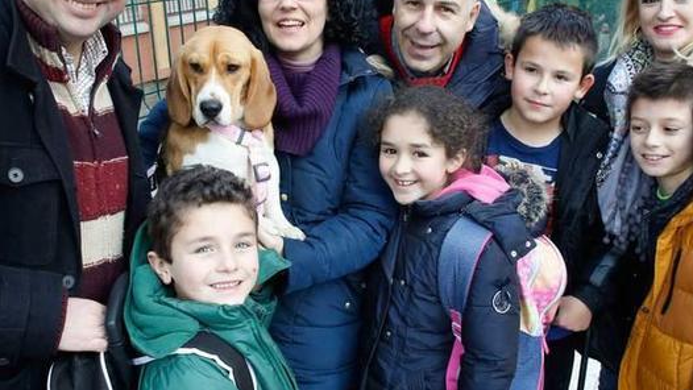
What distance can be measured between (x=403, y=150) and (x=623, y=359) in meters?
1.24

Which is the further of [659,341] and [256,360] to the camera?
[659,341]

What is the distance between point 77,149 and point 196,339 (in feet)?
1.88

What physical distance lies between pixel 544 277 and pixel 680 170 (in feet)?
1.96

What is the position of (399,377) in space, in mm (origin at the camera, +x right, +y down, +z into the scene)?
(177, 610, 2255)

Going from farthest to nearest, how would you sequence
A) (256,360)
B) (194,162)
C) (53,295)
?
1. (194,162)
2. (256,360)
3. (53,295)

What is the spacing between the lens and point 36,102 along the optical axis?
155 cm

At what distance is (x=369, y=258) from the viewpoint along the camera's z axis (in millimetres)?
2222

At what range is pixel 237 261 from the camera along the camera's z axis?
1861 millimetres

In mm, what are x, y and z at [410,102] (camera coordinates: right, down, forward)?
(204, -299, 2161)

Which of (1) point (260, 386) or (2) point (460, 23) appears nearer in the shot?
(1) point (260, 386)

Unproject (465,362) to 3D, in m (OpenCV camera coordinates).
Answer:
(0.38, 0.53, 2.15)

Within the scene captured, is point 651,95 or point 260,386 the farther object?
point 651,95

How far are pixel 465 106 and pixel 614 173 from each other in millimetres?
680

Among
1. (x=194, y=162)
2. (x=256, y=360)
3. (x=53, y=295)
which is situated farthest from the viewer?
(x=194, y=162)

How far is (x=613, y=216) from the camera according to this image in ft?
8.29

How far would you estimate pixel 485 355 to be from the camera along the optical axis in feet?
6.92

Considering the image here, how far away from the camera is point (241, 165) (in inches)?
87.8

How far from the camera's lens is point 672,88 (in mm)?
2297

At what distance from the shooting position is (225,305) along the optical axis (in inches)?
70.6

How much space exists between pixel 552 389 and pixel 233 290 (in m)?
1.74

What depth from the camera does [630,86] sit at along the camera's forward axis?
2540 mm

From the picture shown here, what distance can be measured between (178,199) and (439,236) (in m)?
0.84
